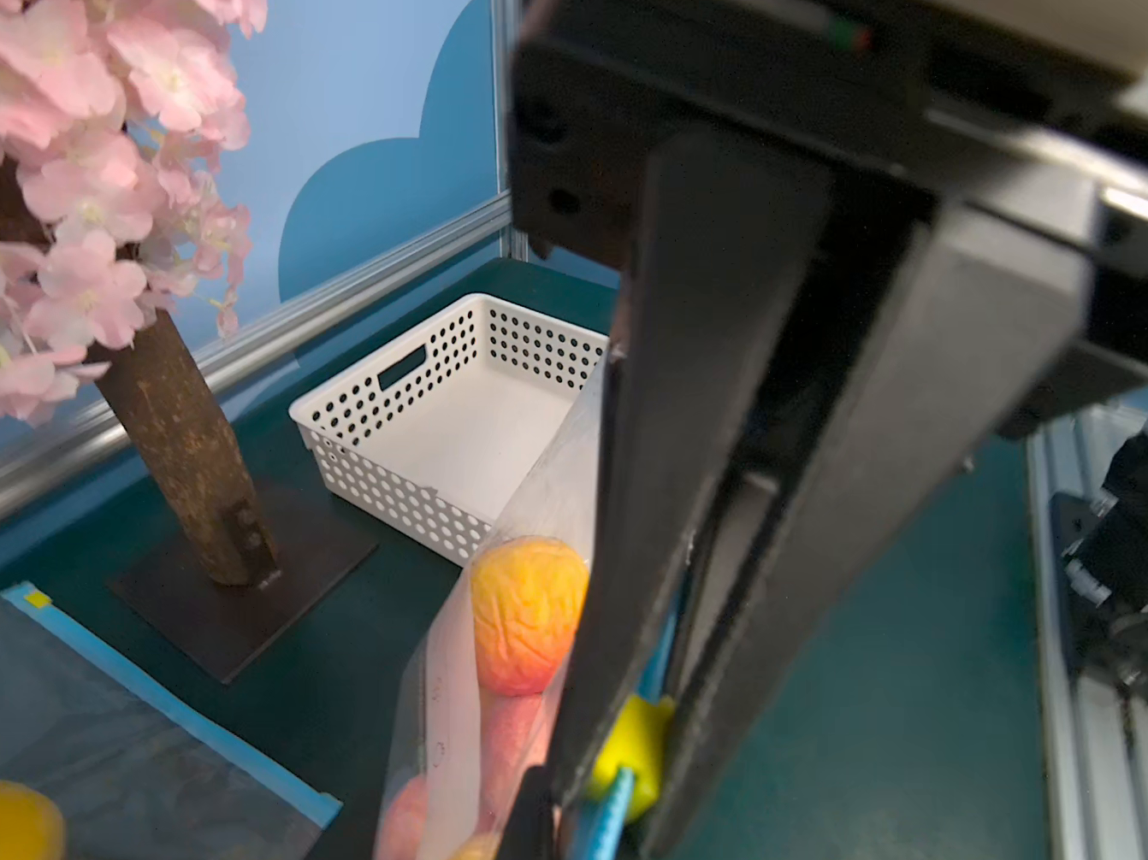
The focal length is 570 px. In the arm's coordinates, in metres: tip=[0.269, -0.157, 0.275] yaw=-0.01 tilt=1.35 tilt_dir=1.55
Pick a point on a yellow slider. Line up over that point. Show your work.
Yellow slider: pixel (631, 742)
Spot straight below the gripper: (565, 767)
Gap right in the picture ≈ 0.010 m
Gap up in the picture ≈ -0.002 m
Picture right, in the arm's axes = (cos(yaw), sin(yaw)) = (cos(-0.01), sin(-0.01)) = (1.000, -0.010)
Picture up, in the arm's axes = (-sin(yaw), cos(yaw)) = (0.010, 1.000)
Move = gap right × picture right + gap up × picture up = 0.010 × (1.000, -0.010) + (-0.002) × (0.010, 1.000) = (0.010, -0.002) m
Goal = tip + move = (0.269, -0.157) + (0.010, -0.002) = (0.279, -0.159) m
Length of the move = √(0.010² + (-0.002)²) = 0.010 m
Lined up already (within 0.02 m)? 0.010 < 0.02, so yes
